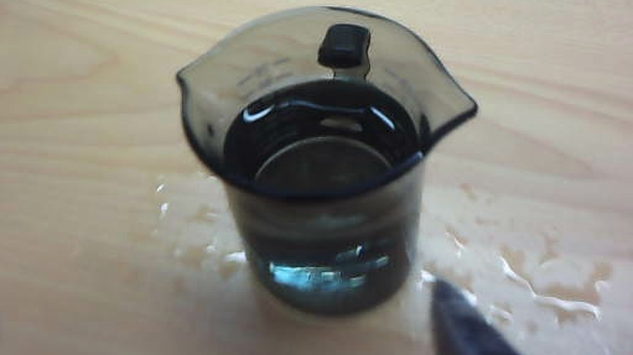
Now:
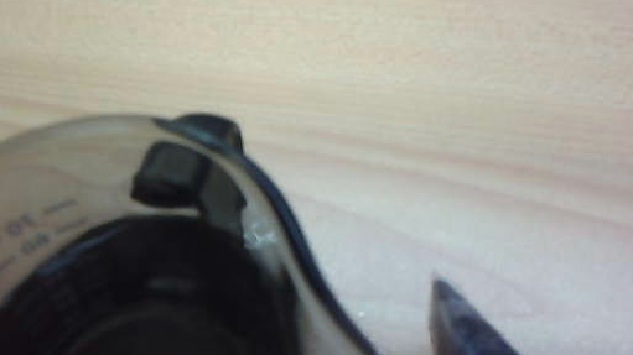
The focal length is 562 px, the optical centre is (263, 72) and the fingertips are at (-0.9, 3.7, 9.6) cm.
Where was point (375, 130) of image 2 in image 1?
[482, 60]
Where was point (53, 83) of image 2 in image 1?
[239, 14]
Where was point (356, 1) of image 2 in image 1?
out of view
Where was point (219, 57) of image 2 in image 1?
[363, 5]
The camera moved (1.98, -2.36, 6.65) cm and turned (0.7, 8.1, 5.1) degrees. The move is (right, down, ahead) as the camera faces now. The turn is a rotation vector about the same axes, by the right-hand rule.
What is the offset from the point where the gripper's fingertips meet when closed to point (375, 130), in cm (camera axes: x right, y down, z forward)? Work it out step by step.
In image 1: (482, 60)
Lens distortion: small
Corrected for the turn = (482, 60) rotated by (-0.7, -8.1, -5.1) degrees = (393, 52)
Disparity in y = 52 − 130 = -78 px
Pixels from centre = 52 − 72 = -20 px
Depth = (focal length × move down − pixels from centre × move ahead) ÷ disparity = (562 × (-2.36) − (-20) × 6.65) ÷ (-78) = (-1326.32 − (-133)) ÷ (-78) = -1193.32 ÷ (-78) = 15.3 cm
Right of the camera = (x − centre x) × depth ÷ focal length = (375 − 263) × 15.3 ÷ 562 = 3.0 cm
Down from the camera = (y − centre y) × depth ÷ focal length = (130 − 72) × 15.3 ÷ 562 = 1.6 cm
Offset = (right, down, depth) − fingertips = (3.0, 1.6, 15.3) − (-0.9, 3.7, 9.6) = (3.9, -2.1, 5.7) cm
Between the fingers? no
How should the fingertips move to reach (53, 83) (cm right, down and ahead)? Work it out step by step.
In image 1: (239, 14)
Lens distortion: small
Corrected for the turn = (239, 14) rotated by (-0.7, -8.1, -5.1) degrees = (154, 26)
Disparity in x = 154 − 53 = 101 px
Pixels from centre = 154 − 263 = -109 px
Depth = (focal length × move right − pixels from centre × move ahead) ÷ disparity = (562 × 1.98 − (-109) × 6.65) ÷ 101 = (1112.76 − (-724.85)) ÷ 101 = 1837.61 ÷ 101 = 18.2 cm
Right of the camera = (x − centre x) × depth ÷ focal length = (53 − 263) × 18.2 ÷ 562 = -6.8 cm
Down from the camera = (y − centre y) × depth ÷ focal length = (83 − 72) × 18.2 ÷ 562 = 0.4 cm
Offset = (right, down, depth) − fingertips = (-6.8, 0.4, 18.2) − (-0.9, 3.7, 9.6) = (-5.9, -3.3, 8.6) cm
Between the fingers? no
